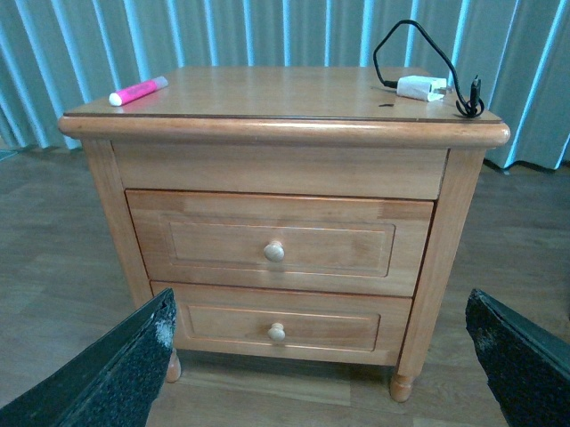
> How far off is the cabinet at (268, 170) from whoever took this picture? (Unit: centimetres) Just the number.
39.8
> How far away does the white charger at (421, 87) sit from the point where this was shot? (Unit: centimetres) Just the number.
41.6
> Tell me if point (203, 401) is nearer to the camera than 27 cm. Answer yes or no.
no
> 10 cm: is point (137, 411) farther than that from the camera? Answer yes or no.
no
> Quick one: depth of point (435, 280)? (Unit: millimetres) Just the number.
455
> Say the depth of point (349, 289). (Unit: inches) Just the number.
18.8
